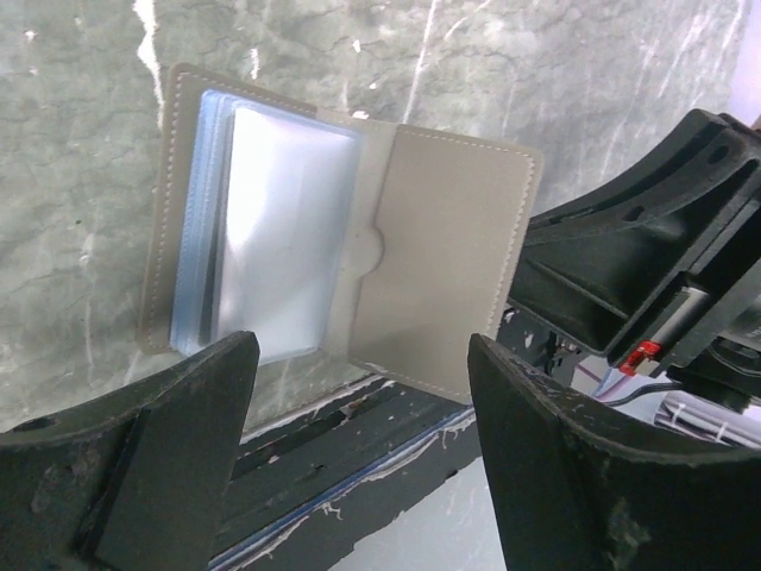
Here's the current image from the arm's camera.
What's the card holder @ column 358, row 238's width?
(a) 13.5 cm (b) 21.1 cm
a
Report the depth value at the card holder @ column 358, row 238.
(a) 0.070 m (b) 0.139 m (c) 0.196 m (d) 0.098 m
c
